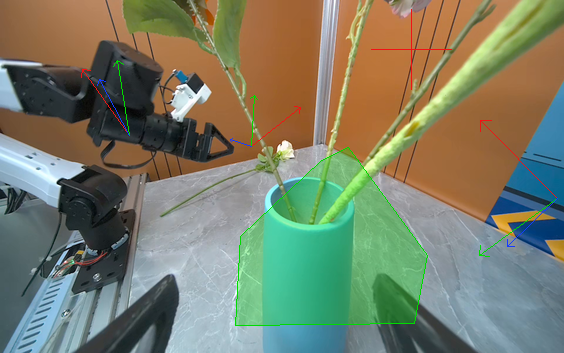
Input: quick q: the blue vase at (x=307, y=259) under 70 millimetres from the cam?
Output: Nope
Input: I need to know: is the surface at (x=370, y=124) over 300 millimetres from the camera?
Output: Yep
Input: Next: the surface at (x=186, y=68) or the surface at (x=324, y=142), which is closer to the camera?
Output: surface at (x=186, y=68)
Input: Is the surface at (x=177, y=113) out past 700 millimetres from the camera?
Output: Nope
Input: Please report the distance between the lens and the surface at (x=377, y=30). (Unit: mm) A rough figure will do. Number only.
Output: 618
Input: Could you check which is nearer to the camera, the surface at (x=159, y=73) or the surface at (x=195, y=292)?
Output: surface at (x=159, y=73)
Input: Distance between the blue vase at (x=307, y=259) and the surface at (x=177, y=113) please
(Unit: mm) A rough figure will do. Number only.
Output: 334
